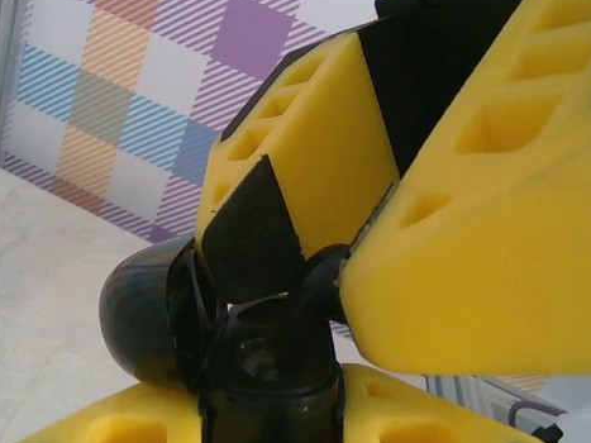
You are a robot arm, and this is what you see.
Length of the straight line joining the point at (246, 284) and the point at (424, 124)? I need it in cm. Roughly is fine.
roughly 7 cm
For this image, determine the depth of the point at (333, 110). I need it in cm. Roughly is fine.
roughly 11 cm
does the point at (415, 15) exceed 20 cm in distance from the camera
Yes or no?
no
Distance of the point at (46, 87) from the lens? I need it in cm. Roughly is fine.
roughly 71 cm
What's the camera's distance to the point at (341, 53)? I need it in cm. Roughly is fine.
roughly 11 cm
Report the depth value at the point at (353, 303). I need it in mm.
roughly 60 mm
